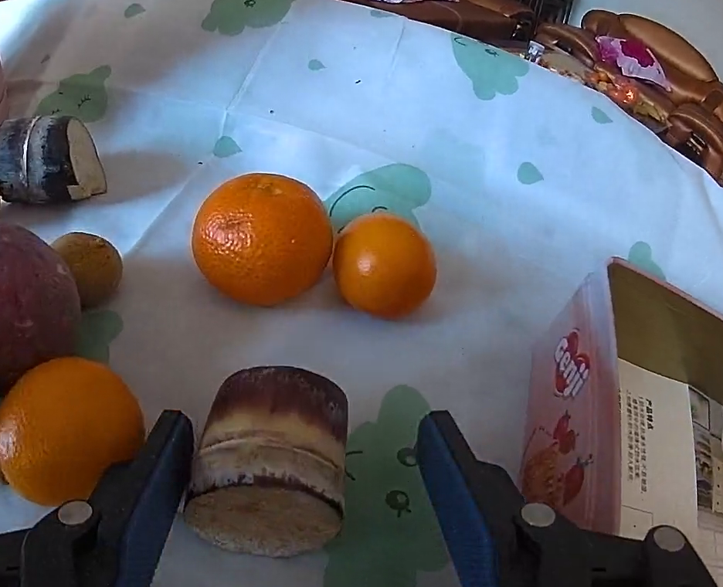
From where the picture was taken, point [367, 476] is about 12.9 centimeters away.
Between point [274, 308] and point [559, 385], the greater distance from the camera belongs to point [274, 308].
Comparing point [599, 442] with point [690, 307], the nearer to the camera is point [599, 442].
